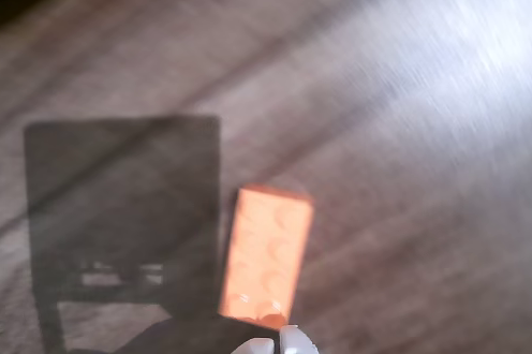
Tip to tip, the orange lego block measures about 0.032 m.
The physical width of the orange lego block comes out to 0.017 m.
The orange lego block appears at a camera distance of 0.085 m.
